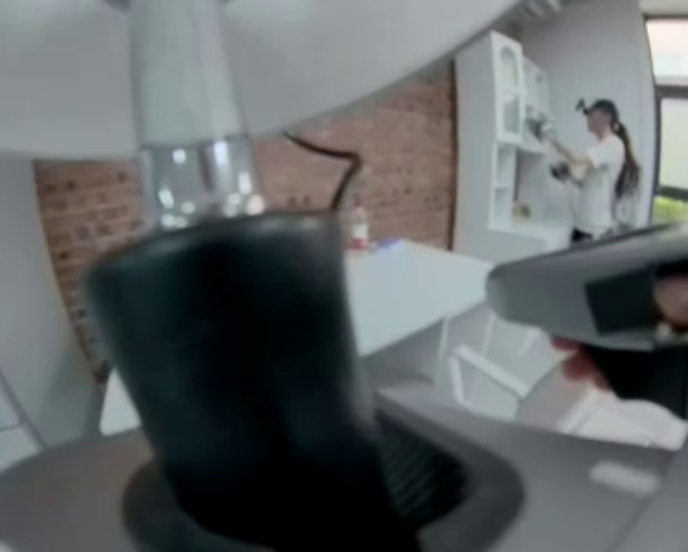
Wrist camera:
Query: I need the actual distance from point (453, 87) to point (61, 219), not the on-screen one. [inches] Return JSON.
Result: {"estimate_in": 83.7}
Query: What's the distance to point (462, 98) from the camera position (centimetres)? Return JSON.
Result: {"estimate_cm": 144.0}
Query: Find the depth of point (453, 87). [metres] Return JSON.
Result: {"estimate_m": 1.502}
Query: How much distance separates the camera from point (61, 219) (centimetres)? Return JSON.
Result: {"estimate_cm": 64.7}
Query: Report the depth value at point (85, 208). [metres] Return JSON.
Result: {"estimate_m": 0.689}
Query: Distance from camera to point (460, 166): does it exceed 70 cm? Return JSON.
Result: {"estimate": true}
